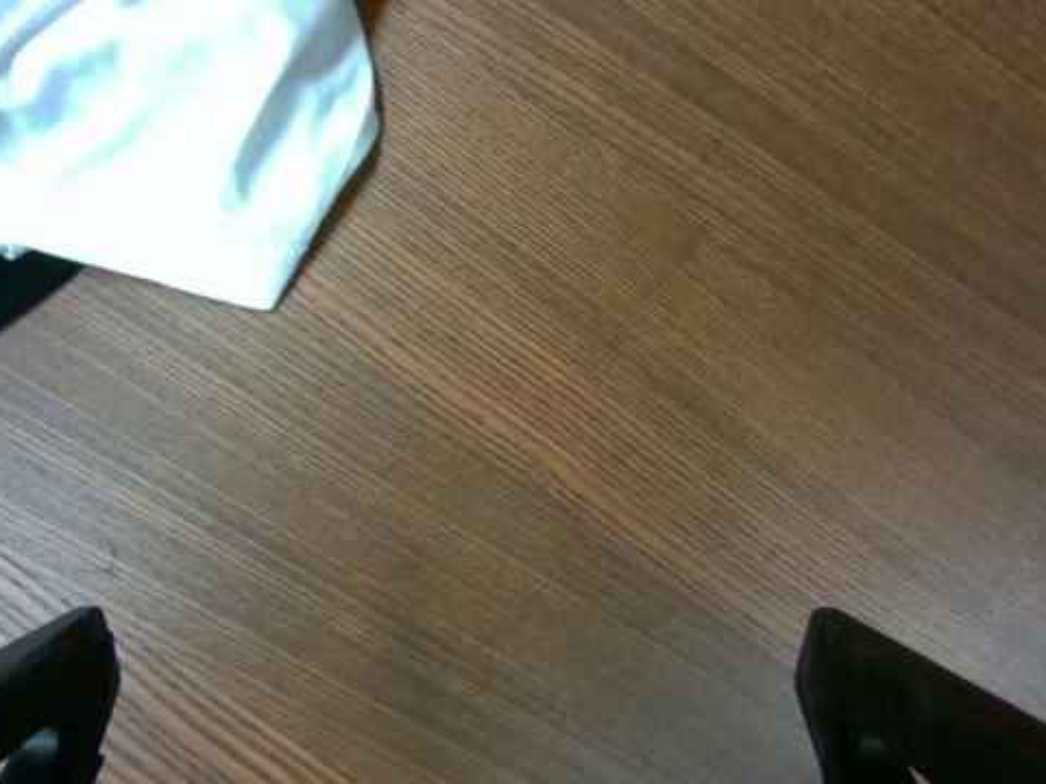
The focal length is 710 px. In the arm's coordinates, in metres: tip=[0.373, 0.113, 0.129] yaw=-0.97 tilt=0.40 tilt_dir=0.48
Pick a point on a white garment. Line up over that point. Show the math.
White garment: pixel (94, 131)
Spot straight below the gripper: (436, 470)
Error right in the image ≈ -0.095 m
Error up in the image ≈ 0.099 m
Image right, in the arm's axes = (cos(yaw), sin(yaw)) = (cos(-0.97), sin(-0.97)) = (0.565, -0.825)
Image up, in the arm's axes = (-sin(yaw), cos(yaw)) = (0.825, 0.565)
Move = error right × image right + error up × image up = -0.095 × (0.565, -0.825) + 0.099 × (0.825, 0.565) = (0.028, 0.134) m
Target = tip + move = (0.373, 0.113) + (0.028, 0.134) = (0.401, 0.247) m
Distance to move = √(0.028² + 0.134²) = 0.137 m
Lined up to begin with (within 0.02 m)? 0.137 ≥ 0.02, so no
